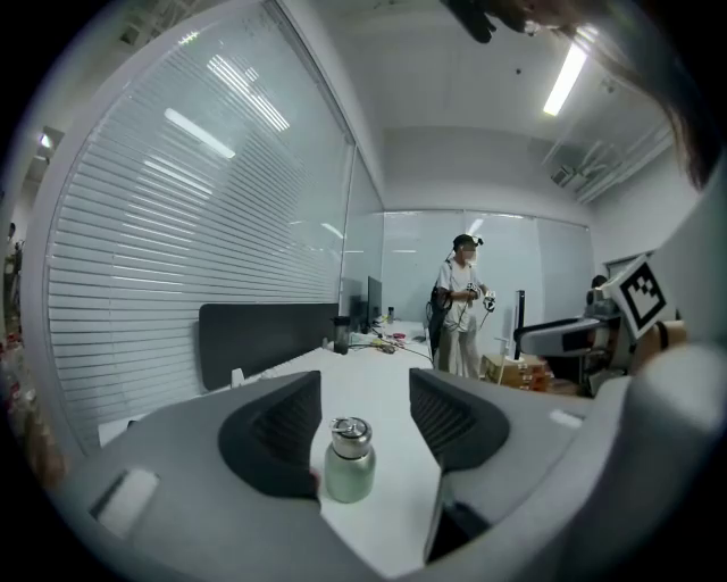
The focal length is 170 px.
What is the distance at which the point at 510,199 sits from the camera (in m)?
1.828

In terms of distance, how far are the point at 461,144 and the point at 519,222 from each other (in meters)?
1.495

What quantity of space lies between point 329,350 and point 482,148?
3.405 m

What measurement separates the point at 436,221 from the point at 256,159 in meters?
2.263

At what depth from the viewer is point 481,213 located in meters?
2.009

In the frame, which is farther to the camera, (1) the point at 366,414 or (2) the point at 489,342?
(2) the point at 489,342

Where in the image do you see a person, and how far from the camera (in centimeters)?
[461, 301], 147.0 centimeters

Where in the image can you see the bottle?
[348,464]

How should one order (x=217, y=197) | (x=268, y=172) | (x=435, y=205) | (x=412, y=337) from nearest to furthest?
(x=217, y=197) → (x=268, y=172) → (x=412, y=337) → (x=435, y=205)

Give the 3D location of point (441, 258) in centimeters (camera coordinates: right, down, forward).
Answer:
(100.1, -39.3, 213.5)

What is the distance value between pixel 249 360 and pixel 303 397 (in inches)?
20.92

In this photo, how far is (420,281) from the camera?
2189 mm

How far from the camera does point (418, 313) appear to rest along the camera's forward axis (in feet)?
7.088

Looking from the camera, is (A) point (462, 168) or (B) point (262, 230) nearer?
(B) point (262, 230)

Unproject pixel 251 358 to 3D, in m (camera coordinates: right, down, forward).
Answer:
(-0.361, 0.224, 0.461)

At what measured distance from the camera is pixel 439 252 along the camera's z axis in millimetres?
2149

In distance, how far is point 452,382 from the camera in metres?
0.066

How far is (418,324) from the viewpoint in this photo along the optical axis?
1976mm

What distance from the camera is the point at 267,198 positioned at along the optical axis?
52.8 cm
